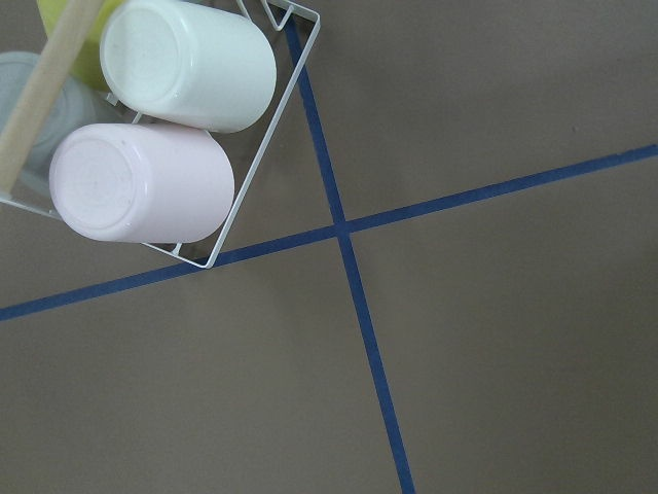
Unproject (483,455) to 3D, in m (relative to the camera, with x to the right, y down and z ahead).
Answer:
(0.121, 0.162, 0.376)

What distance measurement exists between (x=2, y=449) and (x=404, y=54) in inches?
18.11

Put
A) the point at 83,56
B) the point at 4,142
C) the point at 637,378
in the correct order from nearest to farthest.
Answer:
the point at 4,142, the point at 83,56, the point at 637,378

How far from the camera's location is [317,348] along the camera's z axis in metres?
0.384

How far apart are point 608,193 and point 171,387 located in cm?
38.6

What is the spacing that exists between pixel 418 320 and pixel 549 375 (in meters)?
0.111

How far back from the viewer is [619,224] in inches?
15.23

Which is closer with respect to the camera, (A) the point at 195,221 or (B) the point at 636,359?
(A) the point at 195,221

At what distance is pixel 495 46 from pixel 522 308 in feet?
0.713

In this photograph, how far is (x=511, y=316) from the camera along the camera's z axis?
38.3 cm

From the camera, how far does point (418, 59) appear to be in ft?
1.310

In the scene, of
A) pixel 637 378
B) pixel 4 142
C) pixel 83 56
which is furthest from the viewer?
pixel 637 378

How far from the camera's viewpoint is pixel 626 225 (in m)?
0.387

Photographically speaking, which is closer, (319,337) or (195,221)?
(195,221)

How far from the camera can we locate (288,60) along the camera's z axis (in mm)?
401

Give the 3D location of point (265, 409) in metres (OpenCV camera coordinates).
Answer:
(-0.051, 0.127, 0.381)

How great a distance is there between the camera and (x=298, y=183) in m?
0.394

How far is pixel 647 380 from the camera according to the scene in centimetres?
37.8

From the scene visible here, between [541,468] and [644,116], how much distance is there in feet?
0.975

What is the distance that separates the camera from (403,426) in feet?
1.241

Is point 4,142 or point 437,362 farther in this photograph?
point 437,362

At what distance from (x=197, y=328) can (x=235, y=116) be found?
180 mm

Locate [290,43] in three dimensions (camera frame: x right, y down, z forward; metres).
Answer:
(-0.033, -0.173, 0.402)
